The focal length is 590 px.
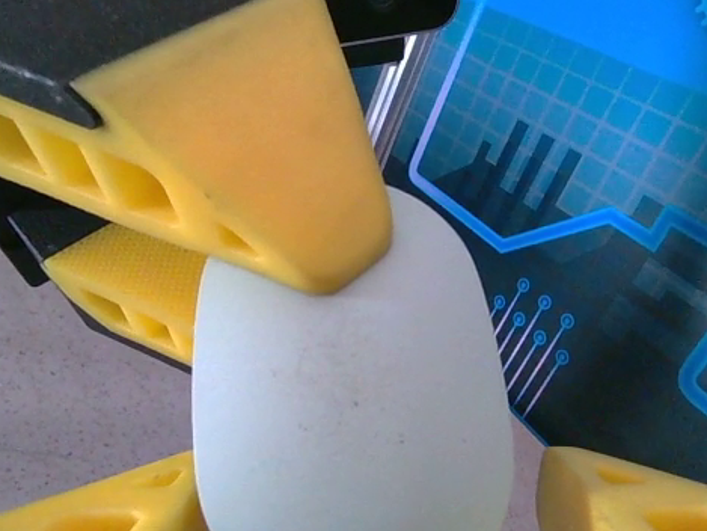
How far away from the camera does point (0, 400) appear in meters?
0.476

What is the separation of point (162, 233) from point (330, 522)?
43 mm

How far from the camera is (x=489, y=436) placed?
0.075 meters

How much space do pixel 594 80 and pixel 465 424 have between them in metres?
0.678

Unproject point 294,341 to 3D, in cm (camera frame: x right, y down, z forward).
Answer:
(-0.7, 1.0, 7.5)

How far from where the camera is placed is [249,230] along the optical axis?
0.072 m

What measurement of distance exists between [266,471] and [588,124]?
0.680m

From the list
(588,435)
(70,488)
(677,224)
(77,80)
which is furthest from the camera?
(588,435)

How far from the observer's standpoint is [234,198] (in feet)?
0.232

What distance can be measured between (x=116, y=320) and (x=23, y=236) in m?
0.025

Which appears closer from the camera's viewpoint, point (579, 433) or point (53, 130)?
point (53, 130)

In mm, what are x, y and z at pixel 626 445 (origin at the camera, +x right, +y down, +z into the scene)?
(294, 194, 622)

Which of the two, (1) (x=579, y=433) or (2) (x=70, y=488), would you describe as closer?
(2) (x=70, y=488)

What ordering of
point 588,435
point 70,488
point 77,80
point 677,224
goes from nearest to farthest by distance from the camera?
point 77,80, point 70,488, point 677,224, point 588,435

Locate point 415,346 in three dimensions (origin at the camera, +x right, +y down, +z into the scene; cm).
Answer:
(0.8, 1.0, 7.6)

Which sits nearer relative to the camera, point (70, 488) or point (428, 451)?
point (428, 451)

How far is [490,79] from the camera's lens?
77.5 cm

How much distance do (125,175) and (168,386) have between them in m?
0.508

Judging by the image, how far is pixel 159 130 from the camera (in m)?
0.068

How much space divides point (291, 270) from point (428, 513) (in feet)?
0.111

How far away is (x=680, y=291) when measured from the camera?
0.580 m

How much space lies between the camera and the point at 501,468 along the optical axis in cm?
7.5

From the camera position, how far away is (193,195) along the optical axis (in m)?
0.071
